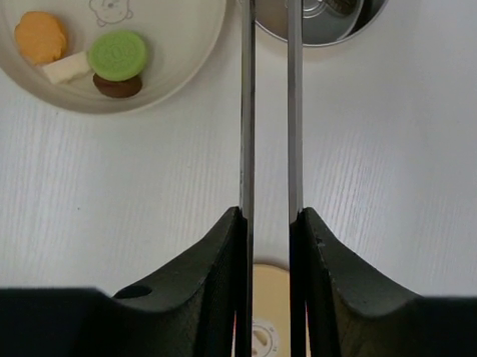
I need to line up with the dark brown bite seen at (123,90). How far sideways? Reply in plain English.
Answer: Taken left-right from the claw, the dark brown bite seen at (123,90) is located 4.8 inches to the left.
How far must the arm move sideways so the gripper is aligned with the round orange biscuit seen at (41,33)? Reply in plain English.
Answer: In the left-right direction, the round orange biscuit seen at (41,33) is displaced from the claw by 7.2 inches to the left.
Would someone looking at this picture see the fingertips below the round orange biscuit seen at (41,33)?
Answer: Yes.
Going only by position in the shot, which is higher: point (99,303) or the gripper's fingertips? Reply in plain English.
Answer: The gripper's fingertips are higher in the shot.
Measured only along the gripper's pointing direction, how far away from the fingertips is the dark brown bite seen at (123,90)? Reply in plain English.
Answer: Only counting the approach direction, the dark brown bite seen at (123,90) is forward of the fingertip plane by 6.5 inches.
